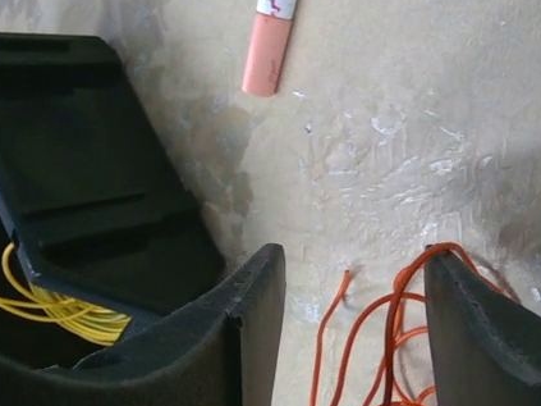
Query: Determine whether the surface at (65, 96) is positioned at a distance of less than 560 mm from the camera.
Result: yes
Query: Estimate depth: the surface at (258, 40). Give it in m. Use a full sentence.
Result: Relative to the camera, the surface at (258, 40) sits at a depth of 0.198 m.
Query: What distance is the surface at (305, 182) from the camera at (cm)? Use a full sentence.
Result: Measured from the camera, the surface at (305, 182) is 20.8 cm away.
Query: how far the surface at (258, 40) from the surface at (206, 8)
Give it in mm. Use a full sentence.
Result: distance from the surface at (258, 40) to the surface at (206, 8) is roughly 51 mm
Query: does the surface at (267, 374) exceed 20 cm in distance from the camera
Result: no
